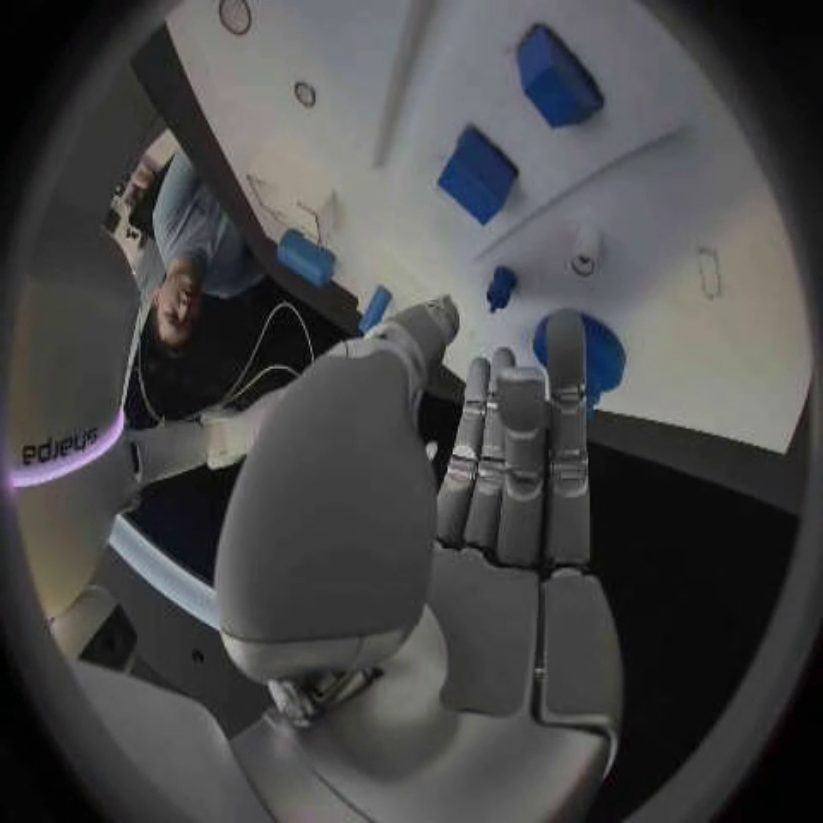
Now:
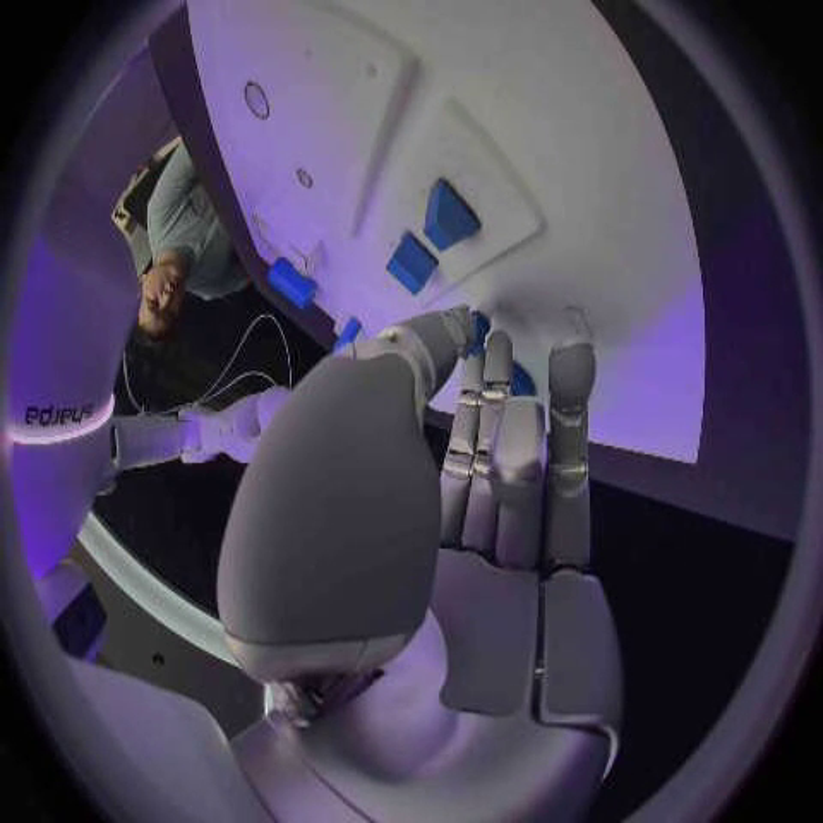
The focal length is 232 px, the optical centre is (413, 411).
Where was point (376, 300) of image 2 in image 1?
[410, 258]
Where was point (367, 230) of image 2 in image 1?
[399, 151]
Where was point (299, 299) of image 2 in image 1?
[315, 277]
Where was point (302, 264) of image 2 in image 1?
[314, 227]
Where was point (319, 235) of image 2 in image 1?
[332, 180]
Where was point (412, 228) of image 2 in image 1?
[477, 121]
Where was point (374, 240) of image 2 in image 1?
[410, 164]
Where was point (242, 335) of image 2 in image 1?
[263, 329]
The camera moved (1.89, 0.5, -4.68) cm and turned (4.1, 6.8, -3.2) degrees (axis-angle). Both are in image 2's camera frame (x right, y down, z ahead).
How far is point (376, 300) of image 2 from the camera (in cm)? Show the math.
Match in image 1: (410, 258)
Lens distortion: too large to triangulate
Depth by eye ~ 20.8 cm
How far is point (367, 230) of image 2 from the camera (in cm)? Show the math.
Match in image 1: (399, 151)
Lens distortion: too large to triangulate
Depth by eye ~ 13.3 cm
